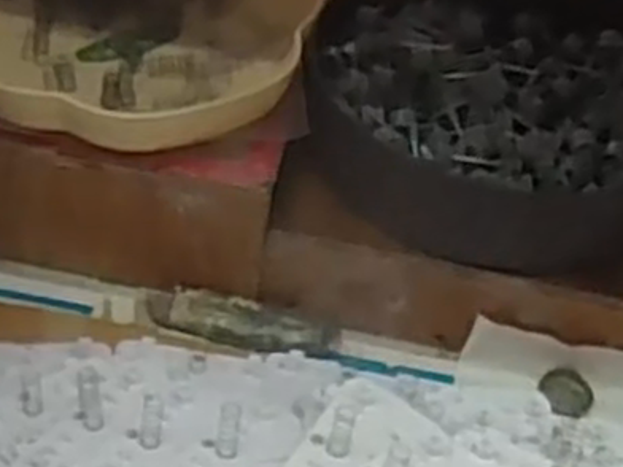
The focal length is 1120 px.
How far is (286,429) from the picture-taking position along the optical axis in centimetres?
48.3

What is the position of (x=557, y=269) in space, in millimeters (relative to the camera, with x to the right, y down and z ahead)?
(122, 18, 575)

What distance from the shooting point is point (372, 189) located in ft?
1.882

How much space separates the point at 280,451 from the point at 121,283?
0.629ft

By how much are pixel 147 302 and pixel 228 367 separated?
6.8 cm

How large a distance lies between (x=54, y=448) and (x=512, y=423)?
0.720ft

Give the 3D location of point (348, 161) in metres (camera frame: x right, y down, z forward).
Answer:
(0.018, -0.037, 0.571)

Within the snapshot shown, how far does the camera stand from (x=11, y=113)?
21.37 inches

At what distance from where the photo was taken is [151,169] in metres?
0.556

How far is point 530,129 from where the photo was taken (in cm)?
61.5

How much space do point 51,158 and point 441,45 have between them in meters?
0.229

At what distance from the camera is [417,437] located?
467 millimetres

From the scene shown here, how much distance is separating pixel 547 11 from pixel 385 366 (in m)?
0.252

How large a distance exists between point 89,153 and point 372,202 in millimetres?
145

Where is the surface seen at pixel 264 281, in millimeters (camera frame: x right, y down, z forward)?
(-26, 26, 605)

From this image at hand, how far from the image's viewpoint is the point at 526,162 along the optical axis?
598 mm

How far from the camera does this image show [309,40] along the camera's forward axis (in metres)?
0.586

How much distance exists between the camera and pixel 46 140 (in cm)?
55.9
